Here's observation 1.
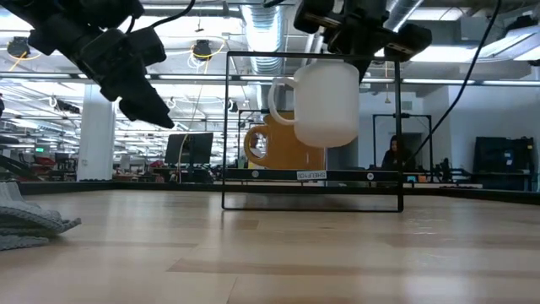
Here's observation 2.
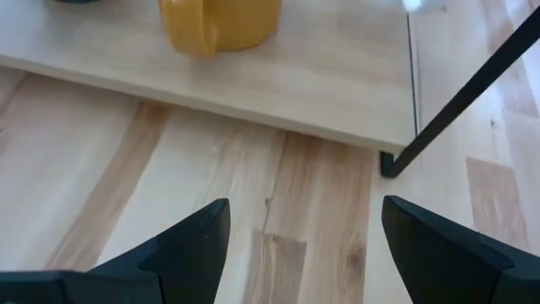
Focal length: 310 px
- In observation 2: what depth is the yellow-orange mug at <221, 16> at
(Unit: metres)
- 0.209 metres
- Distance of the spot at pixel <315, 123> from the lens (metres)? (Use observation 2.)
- 0.219 metres
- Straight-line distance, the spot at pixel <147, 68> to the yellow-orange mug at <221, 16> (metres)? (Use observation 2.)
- 0.068 metres
